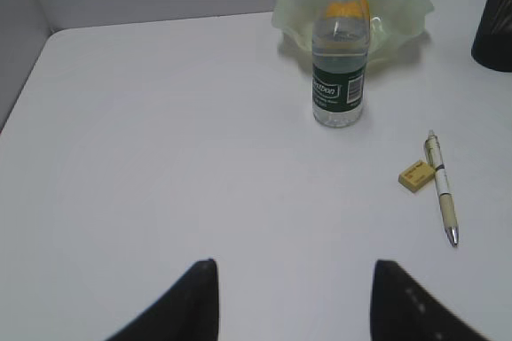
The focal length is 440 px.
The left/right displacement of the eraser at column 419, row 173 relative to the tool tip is 13 cm to the right.
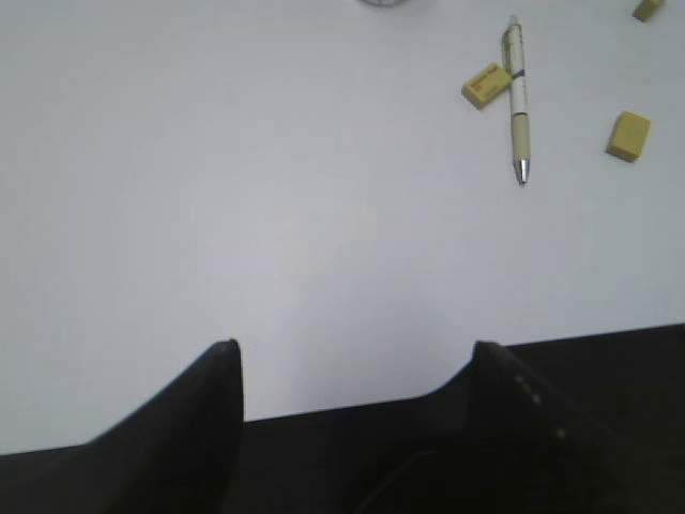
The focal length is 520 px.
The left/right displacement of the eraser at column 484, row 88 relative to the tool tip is 10 cm to the right.
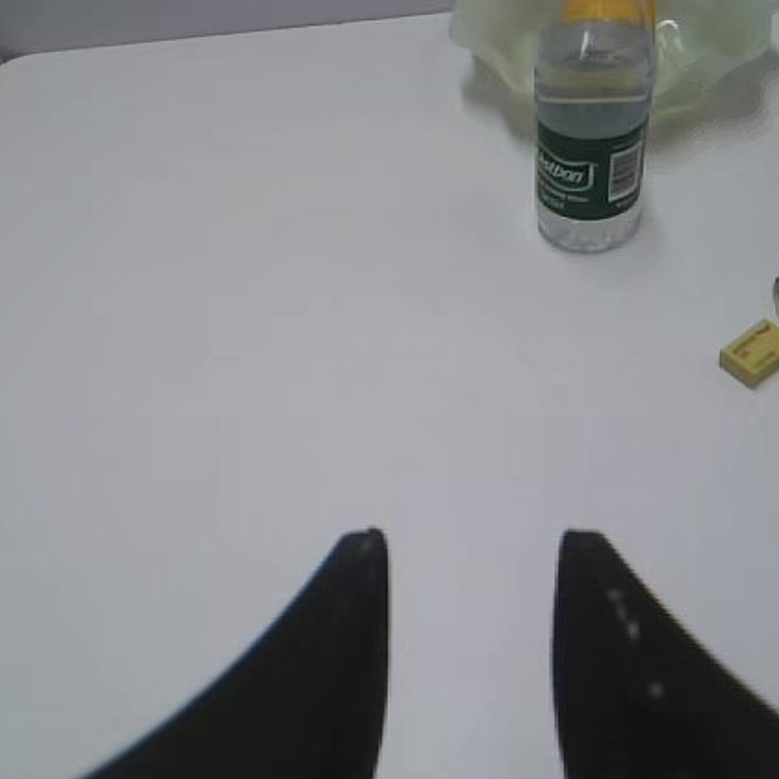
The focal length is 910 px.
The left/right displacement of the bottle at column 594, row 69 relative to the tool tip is 6 cm to the right.
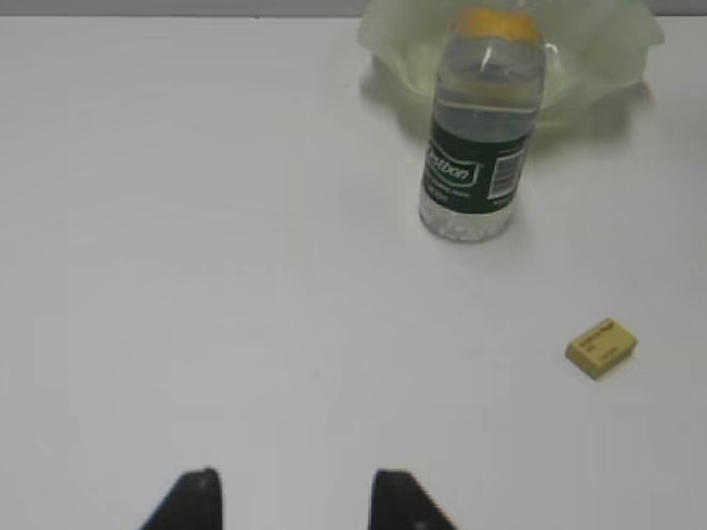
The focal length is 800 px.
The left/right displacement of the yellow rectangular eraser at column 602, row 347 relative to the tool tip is 17 cm to the right.
